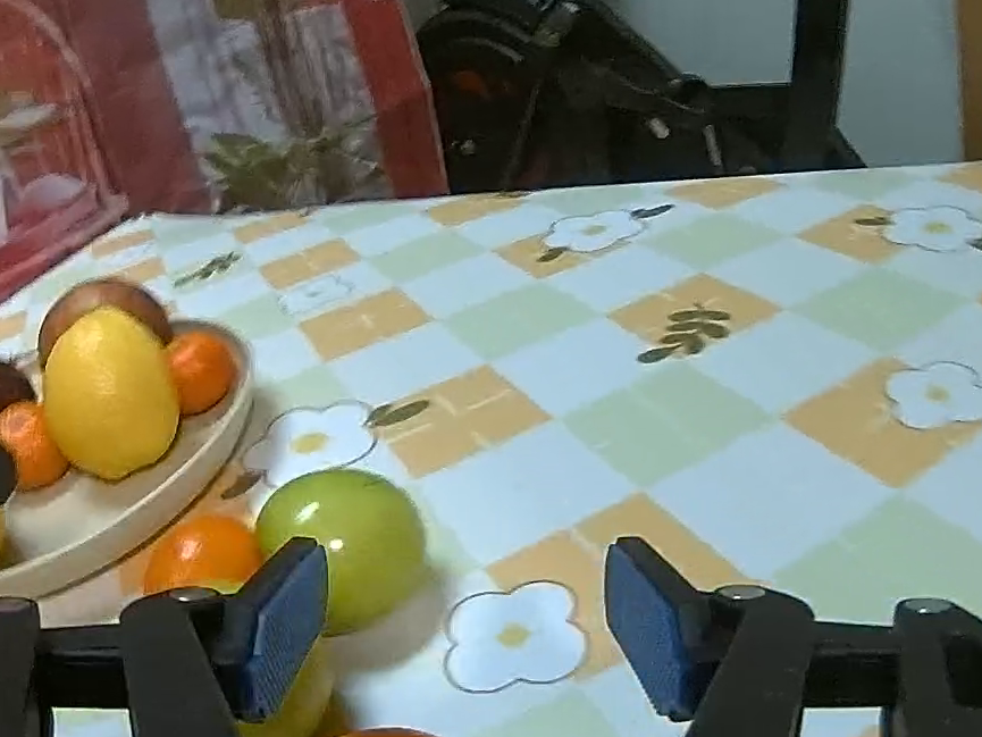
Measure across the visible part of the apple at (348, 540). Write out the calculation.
True size ≈ 4.5 cm
Edge pixels: (299, 477), (399, 605)
Size in pixels = √((399 - 299)² + (605 - 477)²) = 162 px
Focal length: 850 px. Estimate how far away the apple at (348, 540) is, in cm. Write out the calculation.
Depth = focal length × true size / size in pixels = 850 × 4.5 / 162 = 23.6 cm
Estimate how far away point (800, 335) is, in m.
0.313
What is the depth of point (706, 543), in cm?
23.2
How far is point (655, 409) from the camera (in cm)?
29.6
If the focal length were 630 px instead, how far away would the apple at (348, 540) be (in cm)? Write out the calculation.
Depth = focal length × true size / size in pixels = 630 × 4.5 / 162 = 17.5 cm
